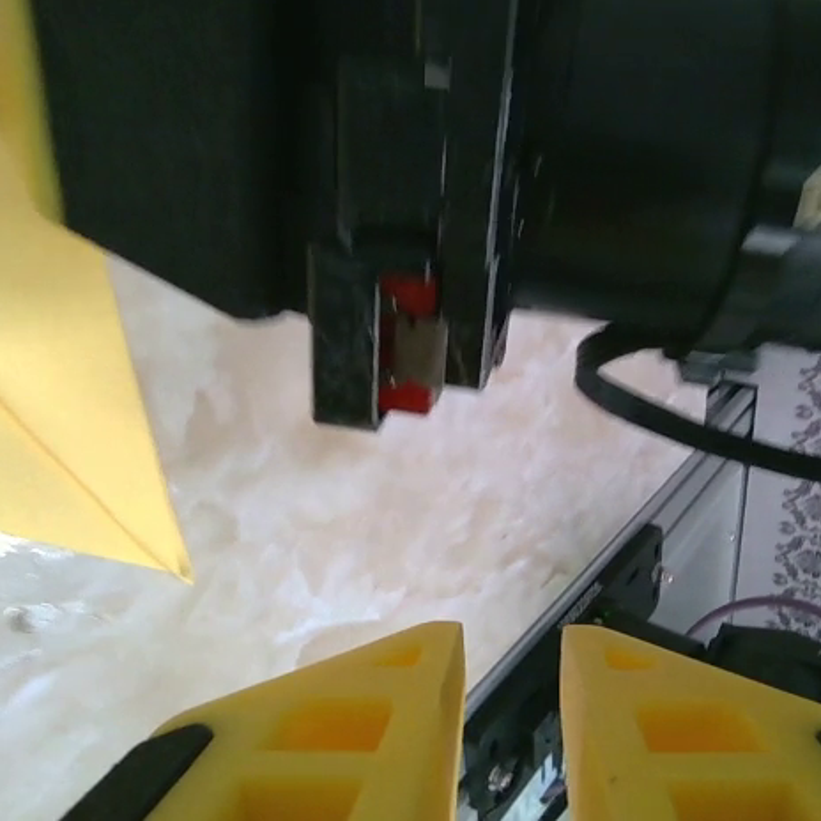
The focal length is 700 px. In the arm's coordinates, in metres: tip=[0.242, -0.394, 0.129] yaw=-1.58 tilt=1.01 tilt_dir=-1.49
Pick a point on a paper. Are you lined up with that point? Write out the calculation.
Paper: at (34, 361)
Spot straight below the gripper: (77, 454)
Offset right in the picture ≈ -0.003 m
Offset up in the picture ≈ 0.022 m
Picture right, in the arm's axes = (cos(yaw), sin(yaw)) = (cos(-1.58), sin(-1.58)) = (-0.009, -1.000)
Picture up, in the arm's axes = (-sin(yaw), cos(yaw)) = (1.000, -0.009)
Move = offset right × picture right + offset up × picture up = -0.003 × (-0.009, -1.000) + 0.022 × (1.000, -0.009) = (0.022, 0.003) m
Target = tip + move = (0.242, -0.394) + (0.022, 0.003) = (0.264, -0.391) m
Length of the move = √(0.022² + 0.003²) = 0.022 m
Lined up (within 0.02 m)? 0.022 ≥ 0.02, so no
